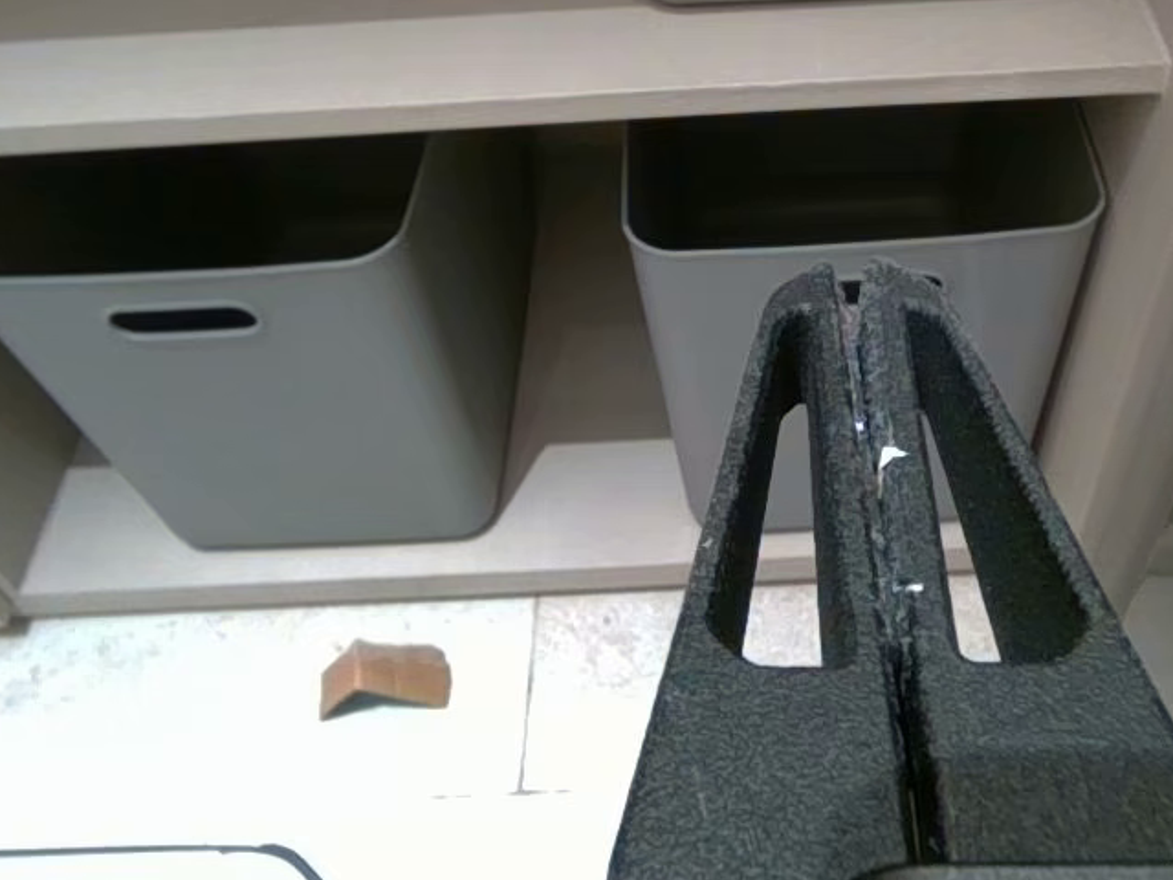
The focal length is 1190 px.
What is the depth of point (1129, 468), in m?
0.667
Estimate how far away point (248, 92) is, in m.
0.536
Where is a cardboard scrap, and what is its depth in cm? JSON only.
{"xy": [378, 673], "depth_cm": 81.5}
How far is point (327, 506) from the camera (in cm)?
80.0
